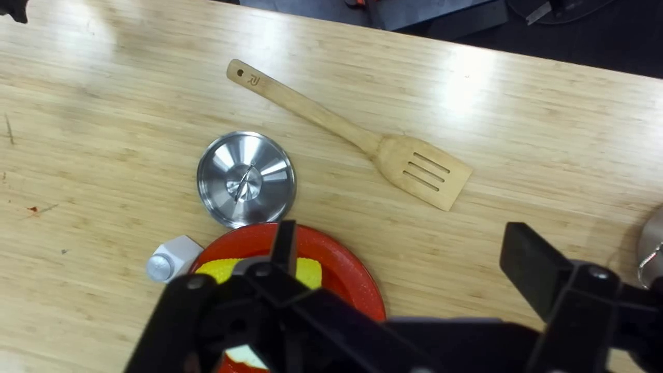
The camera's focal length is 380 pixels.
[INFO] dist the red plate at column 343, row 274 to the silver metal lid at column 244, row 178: 162 millimetres
